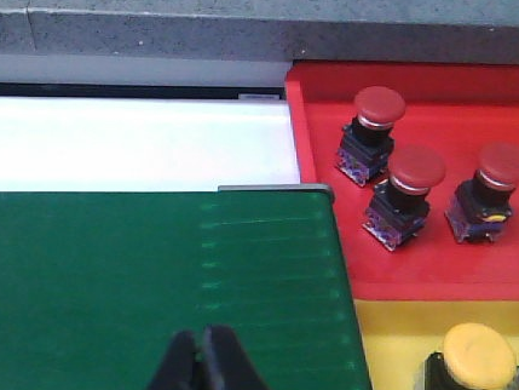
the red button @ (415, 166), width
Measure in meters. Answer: ~0.036 meters
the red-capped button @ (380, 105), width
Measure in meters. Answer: ~0.037 meters
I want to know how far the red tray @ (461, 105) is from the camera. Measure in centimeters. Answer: ~55.5 centimeters
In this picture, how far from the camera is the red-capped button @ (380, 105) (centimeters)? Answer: ~44.3 centimeters
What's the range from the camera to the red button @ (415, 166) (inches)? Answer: ~15.9 inches
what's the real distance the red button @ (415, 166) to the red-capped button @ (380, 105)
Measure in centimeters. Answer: ~6.3 centimeters
